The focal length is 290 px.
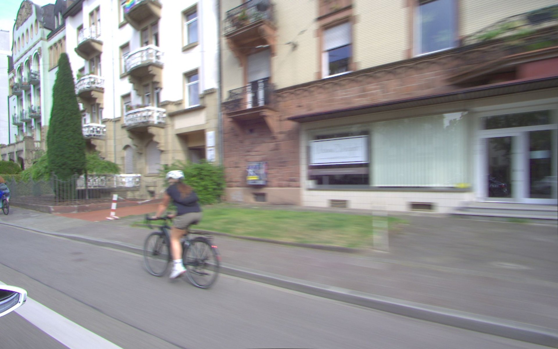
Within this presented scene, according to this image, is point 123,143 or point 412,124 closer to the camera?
point 412,124

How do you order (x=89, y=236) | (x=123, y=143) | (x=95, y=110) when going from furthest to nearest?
(x=95, y=110), (x=123, y=143), (x=89, y=236)

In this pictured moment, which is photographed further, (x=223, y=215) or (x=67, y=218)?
(x=67, y=218)

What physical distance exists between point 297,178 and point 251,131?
342 centimetres

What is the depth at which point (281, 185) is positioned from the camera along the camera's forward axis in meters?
12.9

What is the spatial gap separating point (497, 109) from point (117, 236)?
11562mm

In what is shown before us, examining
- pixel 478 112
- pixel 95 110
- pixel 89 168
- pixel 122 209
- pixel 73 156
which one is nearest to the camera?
pixel 478 112

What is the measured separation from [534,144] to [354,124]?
806cm

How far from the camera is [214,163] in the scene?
14.5 m

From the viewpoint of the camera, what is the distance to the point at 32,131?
32.5 m

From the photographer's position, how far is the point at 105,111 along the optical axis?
22017 mm

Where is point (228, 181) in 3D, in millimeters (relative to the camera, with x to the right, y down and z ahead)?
(-2639, 85, 14833)

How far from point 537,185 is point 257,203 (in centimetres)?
1207

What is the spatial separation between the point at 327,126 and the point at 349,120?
36.7 inches

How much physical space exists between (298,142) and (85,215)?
9222 mm

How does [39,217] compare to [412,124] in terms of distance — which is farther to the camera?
[39,217]

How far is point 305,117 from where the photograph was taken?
437 inches

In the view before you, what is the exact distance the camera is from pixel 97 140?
21.5 meters

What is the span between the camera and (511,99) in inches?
323

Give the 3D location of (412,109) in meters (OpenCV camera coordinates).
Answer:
(4.53, -2.29, 9.70)

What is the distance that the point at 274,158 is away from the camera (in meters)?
13.1

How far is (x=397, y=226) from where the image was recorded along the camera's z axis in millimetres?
7347

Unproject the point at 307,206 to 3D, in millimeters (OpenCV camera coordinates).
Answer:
(1206, 1069, 12068)
